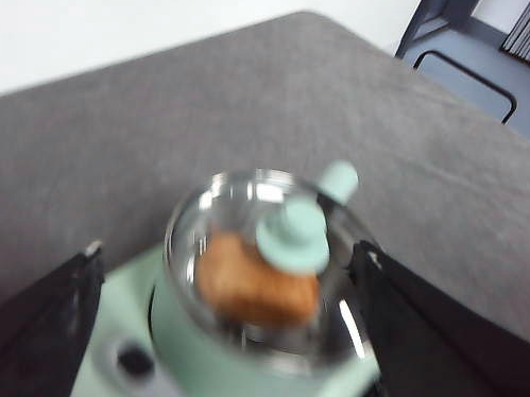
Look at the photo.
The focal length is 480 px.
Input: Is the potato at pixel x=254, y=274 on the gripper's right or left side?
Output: It's right for the potato at pixel x=254, y=274.
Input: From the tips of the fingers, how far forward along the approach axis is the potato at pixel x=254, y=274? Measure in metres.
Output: Something like 0.165 m.
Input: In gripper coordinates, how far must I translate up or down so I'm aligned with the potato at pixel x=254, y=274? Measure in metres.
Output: Move the gripper 0.123 m down.
